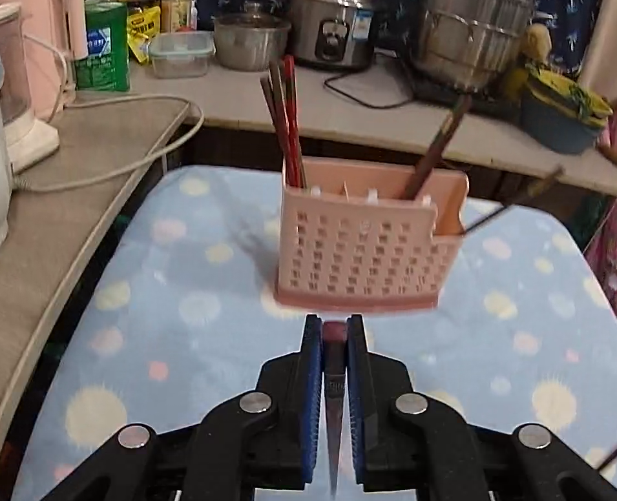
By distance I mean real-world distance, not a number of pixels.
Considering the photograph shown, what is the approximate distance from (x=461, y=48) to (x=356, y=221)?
64.4 cm

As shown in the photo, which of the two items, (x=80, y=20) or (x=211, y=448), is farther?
(x=80, y=20)

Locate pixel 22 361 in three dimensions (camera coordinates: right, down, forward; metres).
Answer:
(-0.240, 0.097, 0.261)

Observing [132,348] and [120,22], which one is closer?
[132,348]

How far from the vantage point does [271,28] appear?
0.794 metres

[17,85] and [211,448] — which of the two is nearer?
[211,448]

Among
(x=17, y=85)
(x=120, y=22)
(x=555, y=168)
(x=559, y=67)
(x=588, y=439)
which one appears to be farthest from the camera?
(x=559, y=67)

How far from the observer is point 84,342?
35.3cm

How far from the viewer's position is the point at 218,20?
79.9 centimetres

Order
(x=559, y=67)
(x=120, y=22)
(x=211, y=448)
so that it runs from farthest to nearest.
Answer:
(x=559, y=67) > (x=120, y=22) > (x=211, y=448)

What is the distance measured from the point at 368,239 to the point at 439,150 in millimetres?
111

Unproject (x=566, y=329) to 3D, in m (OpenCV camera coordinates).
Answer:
(0.327, 0.108, 0.424)

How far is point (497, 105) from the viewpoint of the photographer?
0.825 meters

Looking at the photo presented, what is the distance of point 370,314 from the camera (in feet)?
1.400

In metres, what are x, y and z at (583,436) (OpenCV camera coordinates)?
(0.286, 0.206, 0.315)

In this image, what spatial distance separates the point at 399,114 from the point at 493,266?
1.334ft

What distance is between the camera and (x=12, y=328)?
27.9 cm

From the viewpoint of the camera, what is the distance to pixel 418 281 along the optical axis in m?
0.410

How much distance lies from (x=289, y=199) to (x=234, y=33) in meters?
0.645

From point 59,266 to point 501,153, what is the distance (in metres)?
0.764

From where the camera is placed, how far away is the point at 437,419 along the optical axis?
7.3 cm

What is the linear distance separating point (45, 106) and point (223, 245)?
41.8cm

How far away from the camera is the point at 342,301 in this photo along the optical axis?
419mm
